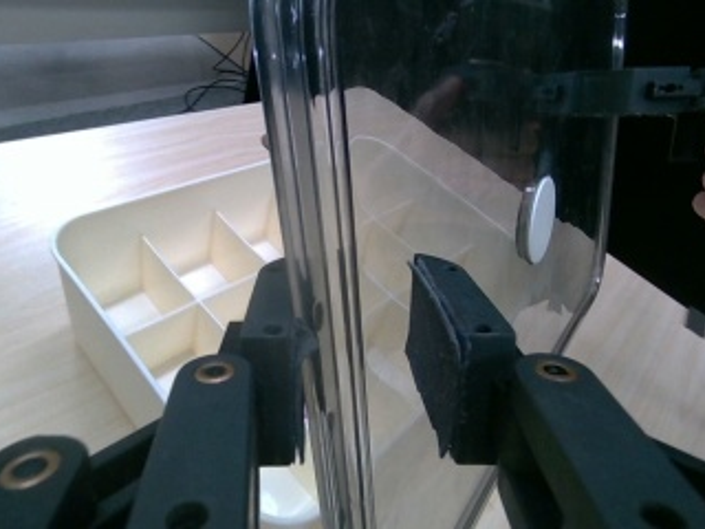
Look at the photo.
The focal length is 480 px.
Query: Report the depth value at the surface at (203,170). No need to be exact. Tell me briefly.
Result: The camera is 44 cm from the surface at (203,170).
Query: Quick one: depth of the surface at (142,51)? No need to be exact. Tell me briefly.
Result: About 184 cm.
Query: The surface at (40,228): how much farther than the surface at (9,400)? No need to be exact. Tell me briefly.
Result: Approximately 9 cm.
